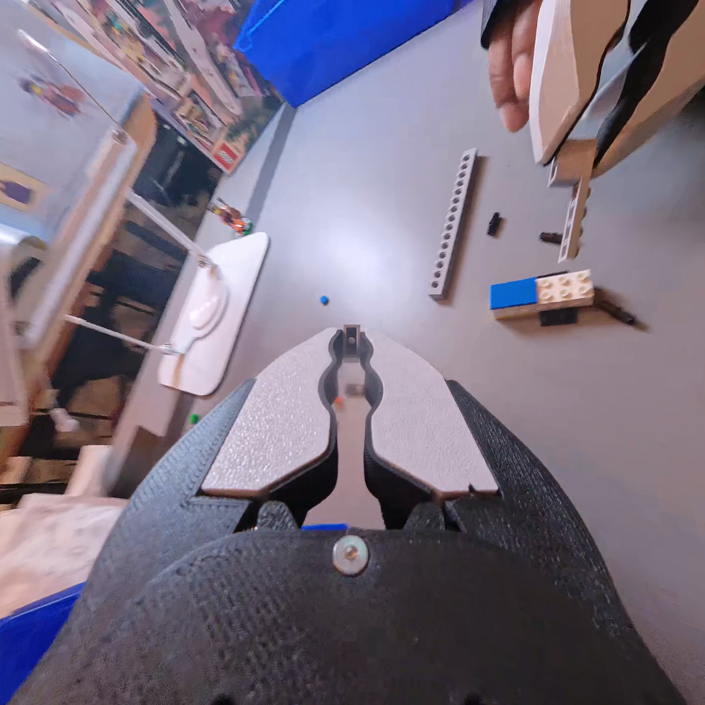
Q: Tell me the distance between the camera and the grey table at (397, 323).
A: The camera is 23.0 cm from the grey table at (397, 323).
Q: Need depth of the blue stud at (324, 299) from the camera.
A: Roughly 28.2 cm.
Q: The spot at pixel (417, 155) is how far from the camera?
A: It's 28.0 cm away.
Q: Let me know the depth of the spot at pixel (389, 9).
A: About 33.0 cm.
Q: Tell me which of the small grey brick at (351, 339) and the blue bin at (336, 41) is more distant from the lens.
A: My answer is the blue bin.
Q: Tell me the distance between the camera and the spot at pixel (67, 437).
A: Roughly 259.1 cm.
